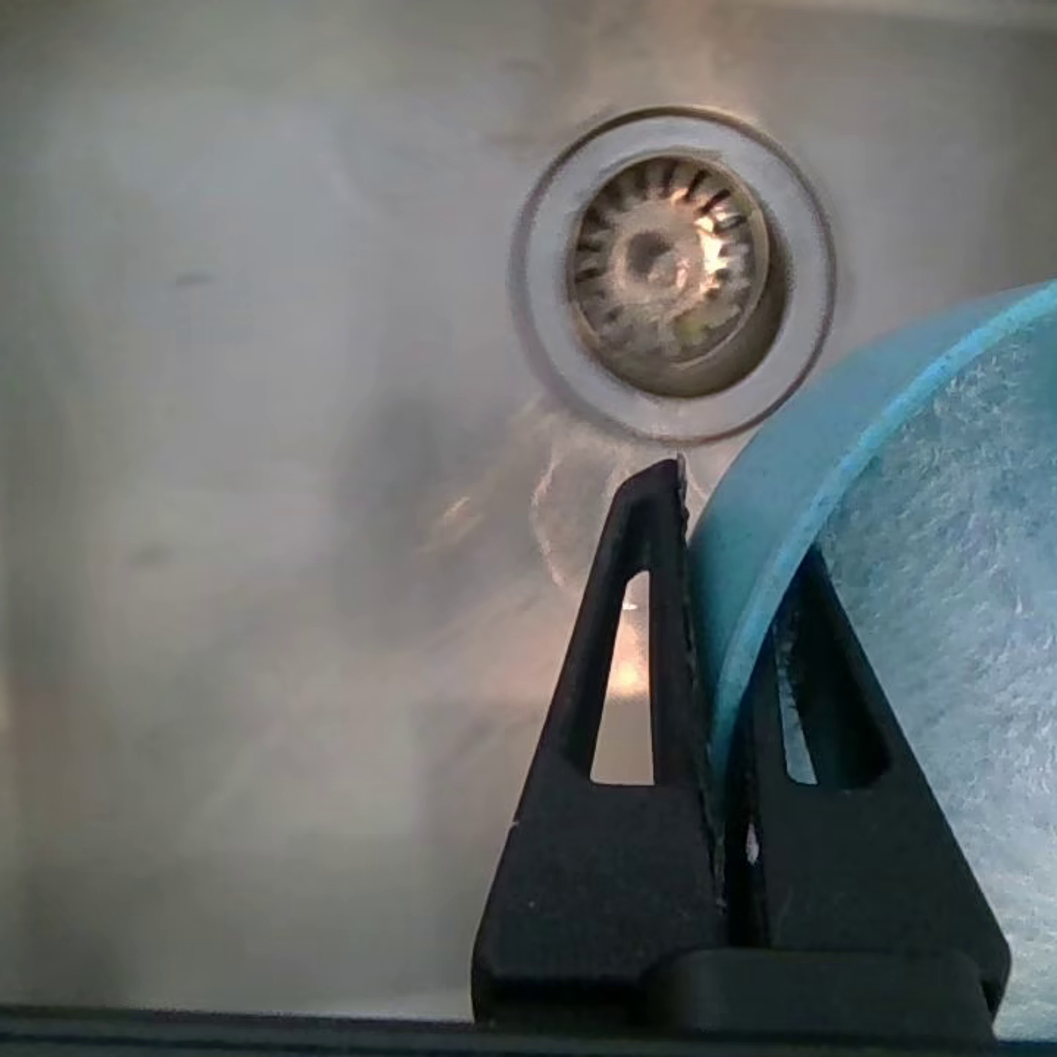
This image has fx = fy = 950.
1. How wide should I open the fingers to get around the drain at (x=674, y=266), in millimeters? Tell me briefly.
From the image, the width of the drain at (x=674, y=266) is estimated at 117mm.
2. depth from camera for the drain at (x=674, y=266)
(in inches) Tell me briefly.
Looking through the camera, the drain at (x=674, y=266) is about 13.3in away.
